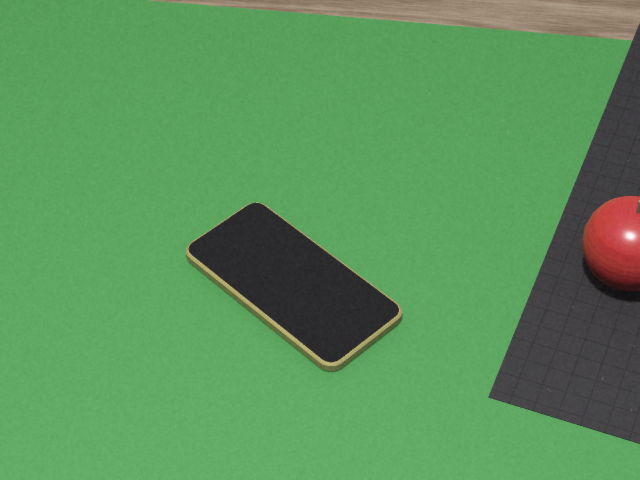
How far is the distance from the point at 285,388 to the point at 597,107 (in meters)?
0.355

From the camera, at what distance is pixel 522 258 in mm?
1023

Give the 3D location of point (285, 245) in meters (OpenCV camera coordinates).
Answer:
(-0.024, 0.004, 1.022)

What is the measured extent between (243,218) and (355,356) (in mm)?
142

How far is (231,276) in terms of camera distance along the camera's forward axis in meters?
1.002

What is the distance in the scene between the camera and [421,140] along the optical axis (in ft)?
3.626

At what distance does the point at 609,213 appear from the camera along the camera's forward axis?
97.4 cm

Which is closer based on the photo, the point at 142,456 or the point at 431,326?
the point at 142,456

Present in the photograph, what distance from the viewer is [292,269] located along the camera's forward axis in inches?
39.62

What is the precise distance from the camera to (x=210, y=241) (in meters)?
1.025

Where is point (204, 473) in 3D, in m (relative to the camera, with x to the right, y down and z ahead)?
(-0.070, 0.142, 0.903)

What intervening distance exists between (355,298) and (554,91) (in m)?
0.268

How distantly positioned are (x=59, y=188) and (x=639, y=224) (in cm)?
41.2

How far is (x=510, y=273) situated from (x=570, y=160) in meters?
0.124

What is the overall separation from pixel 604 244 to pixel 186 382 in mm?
286

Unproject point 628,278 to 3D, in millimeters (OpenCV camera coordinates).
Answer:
(201, 25, 968)

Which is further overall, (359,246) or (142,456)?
(359,246)

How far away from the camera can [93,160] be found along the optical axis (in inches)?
43.05

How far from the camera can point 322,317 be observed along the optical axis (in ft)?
3.205

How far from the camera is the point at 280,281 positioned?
39.33 inches

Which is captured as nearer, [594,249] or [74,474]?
[74,474]
